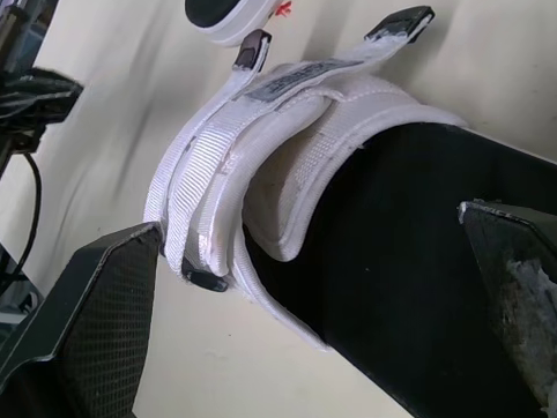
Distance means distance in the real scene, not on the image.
### Please compute the straight-line distance between the spot at [402, 76] and the spot at [130, 236].
14.3 cm

### Which would the camera see as farther away: the spot at [130, 236] or the spot at [1, 164]?
the spot at [1, 164]

### Work out which of the spot at [402, 76] and the spot at [335, 297] is closer to the camera.
the spot at [335, 297]

### what is distance of the spot at [503, 298] to the camera
8.7 cm

### What's the depth of the spot at [118, 129] in this frame?
37.5 cm

